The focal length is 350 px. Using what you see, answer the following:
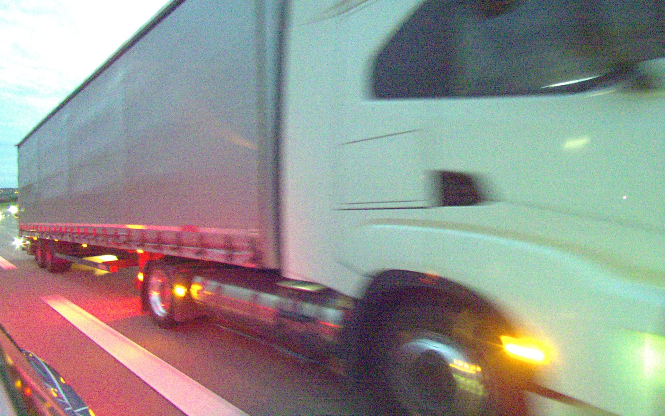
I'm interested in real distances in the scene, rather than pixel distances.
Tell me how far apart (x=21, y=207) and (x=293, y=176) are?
13025mm

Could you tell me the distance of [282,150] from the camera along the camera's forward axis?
9.62ft

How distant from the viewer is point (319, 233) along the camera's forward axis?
104 inches

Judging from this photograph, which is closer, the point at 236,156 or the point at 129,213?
the point at 236,156

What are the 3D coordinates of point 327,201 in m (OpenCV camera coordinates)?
(0.00, -0.04, 2.58)

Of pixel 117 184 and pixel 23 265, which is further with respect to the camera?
pixel 23 265

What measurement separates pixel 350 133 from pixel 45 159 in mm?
9908

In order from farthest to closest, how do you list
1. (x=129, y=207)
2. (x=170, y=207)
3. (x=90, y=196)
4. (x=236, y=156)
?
(x=90, y=196) > (x=129, y=207) > (x=170, y=207) > (x=236, y=156)

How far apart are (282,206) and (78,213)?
6038 millimetres

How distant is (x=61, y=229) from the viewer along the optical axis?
7.86 metres

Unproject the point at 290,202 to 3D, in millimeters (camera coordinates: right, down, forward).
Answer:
(-306, -31, 2879)

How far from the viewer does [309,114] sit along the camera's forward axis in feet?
8.03

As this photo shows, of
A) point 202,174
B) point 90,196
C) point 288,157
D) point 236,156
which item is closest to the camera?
point 288,157

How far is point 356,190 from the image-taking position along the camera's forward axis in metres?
2.44

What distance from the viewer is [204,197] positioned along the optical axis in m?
3.75

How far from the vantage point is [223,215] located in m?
3.51

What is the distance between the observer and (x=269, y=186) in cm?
303

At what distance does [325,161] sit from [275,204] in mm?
632

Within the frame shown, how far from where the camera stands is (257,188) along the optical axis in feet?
10.2

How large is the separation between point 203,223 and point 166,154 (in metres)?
1.26

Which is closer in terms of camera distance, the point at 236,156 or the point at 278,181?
the point at 278,181

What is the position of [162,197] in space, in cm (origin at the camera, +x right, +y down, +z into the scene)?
(-210, -11, 440)

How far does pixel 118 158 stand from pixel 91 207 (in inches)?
58.7
